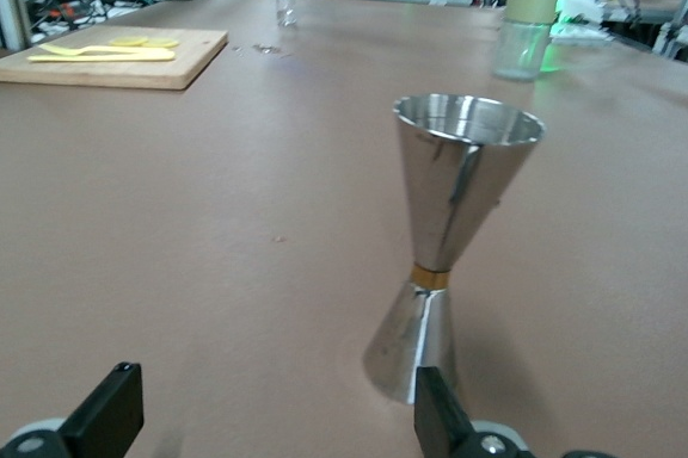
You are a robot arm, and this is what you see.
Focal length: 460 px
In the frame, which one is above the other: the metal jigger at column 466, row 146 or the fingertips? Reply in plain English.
In the frame, the metal jigger at column 466, row 146 is above the fingertips.

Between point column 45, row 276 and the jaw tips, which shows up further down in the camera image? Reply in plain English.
The jaw tips are further down in the camera image.

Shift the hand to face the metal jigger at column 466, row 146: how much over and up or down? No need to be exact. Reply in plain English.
Pointing the fingers straight at the metal jigger at column 466, row 146 calls for a shift of 5 cm to the right and 8 cm up.

